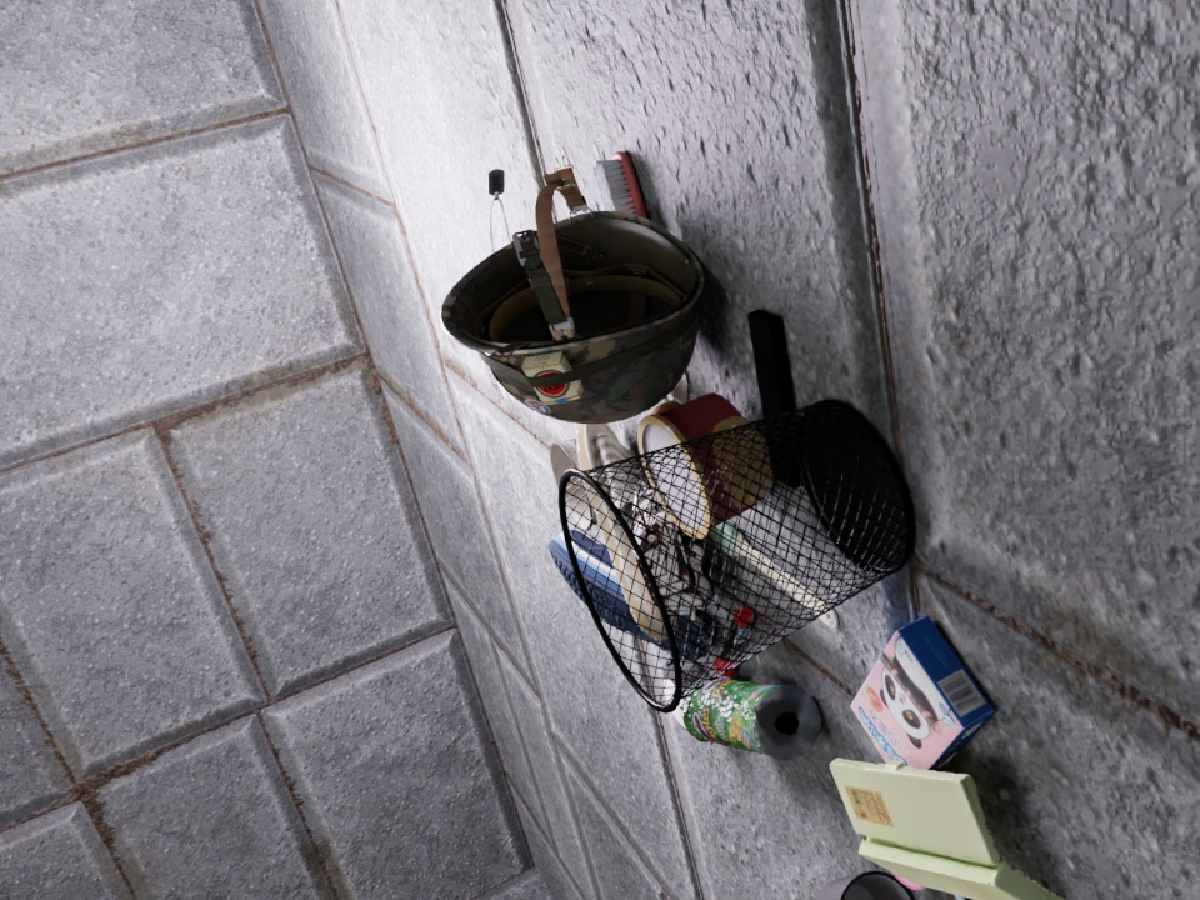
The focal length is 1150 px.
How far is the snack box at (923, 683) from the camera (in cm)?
89.3
